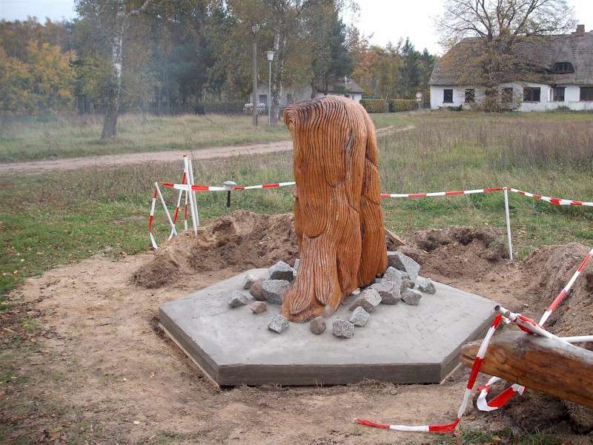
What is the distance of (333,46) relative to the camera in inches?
1868

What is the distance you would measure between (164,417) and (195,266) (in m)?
3.90

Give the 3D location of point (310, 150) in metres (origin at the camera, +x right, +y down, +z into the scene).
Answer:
(0.13, -0.67, 5.62)

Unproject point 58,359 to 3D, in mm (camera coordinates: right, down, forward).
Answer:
(-2171, 1246, 5504)

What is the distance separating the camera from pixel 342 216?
5.70m

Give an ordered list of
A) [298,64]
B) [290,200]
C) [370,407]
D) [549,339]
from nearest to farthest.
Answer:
[549,339] < [370,407] < [290,200] < [298,64]

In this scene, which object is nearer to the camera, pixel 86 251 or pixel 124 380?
pixel 124 380

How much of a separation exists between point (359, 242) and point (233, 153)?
1580 centimetres

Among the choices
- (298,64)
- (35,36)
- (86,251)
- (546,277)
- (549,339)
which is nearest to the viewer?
(549,339)

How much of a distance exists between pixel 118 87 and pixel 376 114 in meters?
29.5

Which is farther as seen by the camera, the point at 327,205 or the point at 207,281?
the point at 207,281

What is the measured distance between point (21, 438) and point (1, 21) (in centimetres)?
1479

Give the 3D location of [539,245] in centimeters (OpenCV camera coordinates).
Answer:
(360, 35, 895)

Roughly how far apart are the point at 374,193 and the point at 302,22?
28.8 metres

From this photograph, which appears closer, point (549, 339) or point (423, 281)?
point (549, 339)

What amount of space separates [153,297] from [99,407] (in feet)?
8.77

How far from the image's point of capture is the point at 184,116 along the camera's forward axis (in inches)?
1467

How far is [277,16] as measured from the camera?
1265 inches

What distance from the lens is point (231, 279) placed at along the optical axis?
7.00 metres

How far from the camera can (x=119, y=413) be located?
14.7 feet

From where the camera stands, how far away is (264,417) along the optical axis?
4.46 meters

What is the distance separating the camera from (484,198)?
11.8m

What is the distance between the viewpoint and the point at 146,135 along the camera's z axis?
84.8 feet
